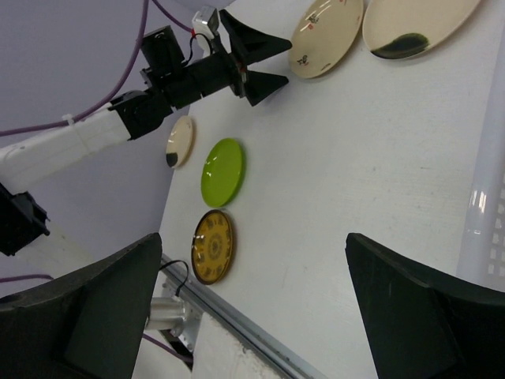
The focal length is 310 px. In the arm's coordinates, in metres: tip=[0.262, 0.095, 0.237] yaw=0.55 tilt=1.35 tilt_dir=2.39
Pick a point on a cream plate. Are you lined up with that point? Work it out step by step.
Cream plate: at (400, 28)
Where the gripper would land if lowered straight down: (453, 276)
Offset right in the image ≈ 0.011 m, after correcting for the viewing angle (in raw pixels, the point is left of the landing spot)
Offset up in the image ≈ 0.311 m
Image right, in the arm's axes = (cos(yaw), sin(yaw)) = (cos(0.55), sin(0.55)) = (0.853, 0.523)
Image up, in the arm's axes = (-sin(yaw), cos(yaw)) = (-0.523, 0.853)
Move = offset right × image right + offset up × image up = 0.011 × (0.853, 0.523) + 0.311 × (-0.523, 0.853) = (-0.153, 0.271) m
Goal = tip + move = (0.262, 0.095) + (-0.153, 0.271) = (0.109, 0.366) m
Length of the move = √((-0.153)² + 0.271²) = 0.311 m
Lined up (within 0.02 m)? 0.311 ≥ 0.02, so no
